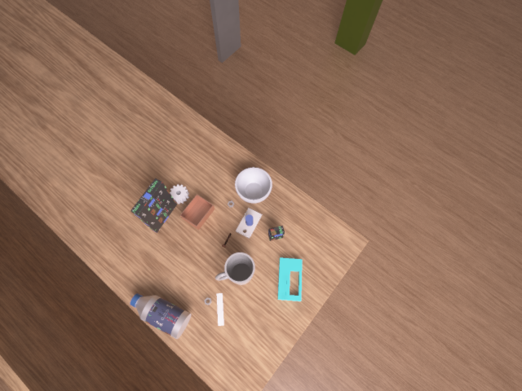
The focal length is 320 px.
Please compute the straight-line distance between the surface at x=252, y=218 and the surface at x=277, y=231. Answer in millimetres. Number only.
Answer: 75
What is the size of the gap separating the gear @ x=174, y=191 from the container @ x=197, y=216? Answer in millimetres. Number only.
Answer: 23
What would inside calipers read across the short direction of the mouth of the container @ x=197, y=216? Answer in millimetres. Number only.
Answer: 53
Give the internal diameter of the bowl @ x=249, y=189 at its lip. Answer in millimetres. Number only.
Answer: 91
